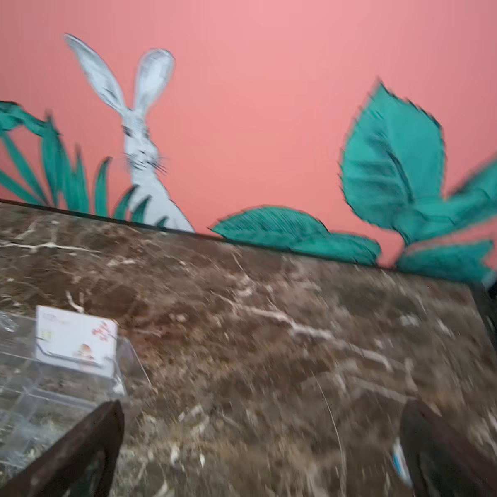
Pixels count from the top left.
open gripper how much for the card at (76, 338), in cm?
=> 5.6
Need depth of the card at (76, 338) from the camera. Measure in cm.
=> 28.4
